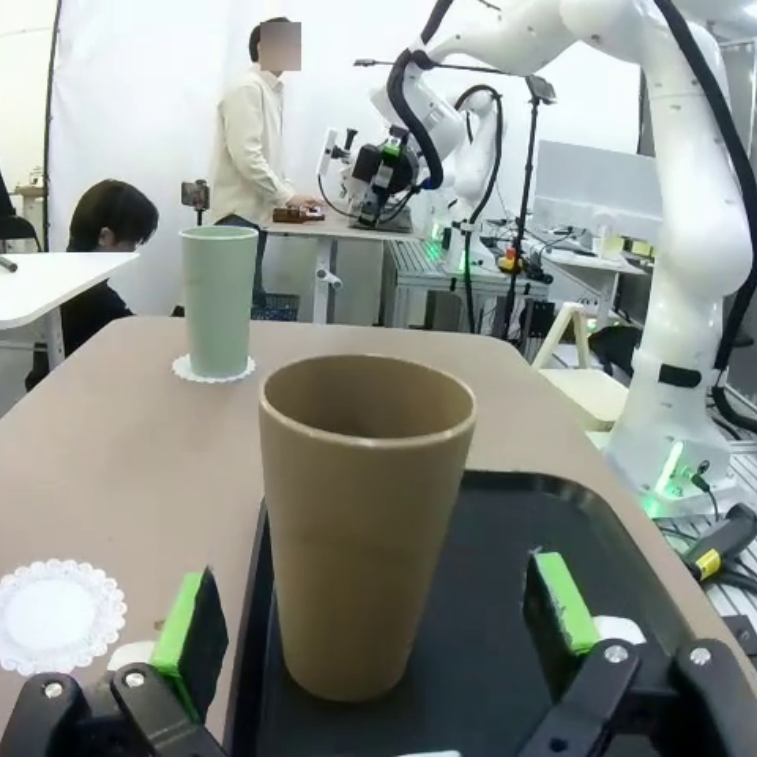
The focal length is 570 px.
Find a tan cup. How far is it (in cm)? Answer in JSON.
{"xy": [366, 522], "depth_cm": 20.1}
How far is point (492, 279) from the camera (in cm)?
206.5
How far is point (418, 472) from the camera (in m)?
0.195
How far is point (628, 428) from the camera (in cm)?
72.8
